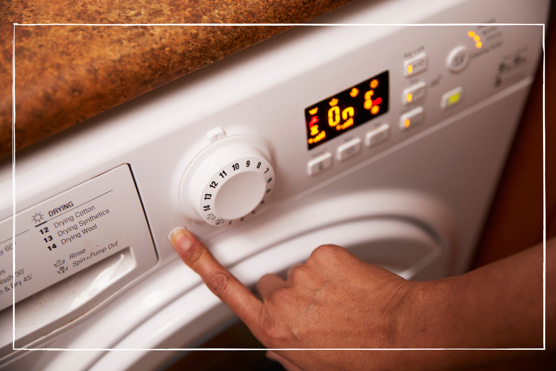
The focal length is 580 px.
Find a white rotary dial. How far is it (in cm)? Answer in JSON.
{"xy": [228, 182], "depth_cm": 37.8}
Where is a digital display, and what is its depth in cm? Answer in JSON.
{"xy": [346, 109], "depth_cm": 40.8}
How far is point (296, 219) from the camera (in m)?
0.455
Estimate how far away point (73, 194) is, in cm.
34.3
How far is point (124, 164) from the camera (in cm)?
35.0
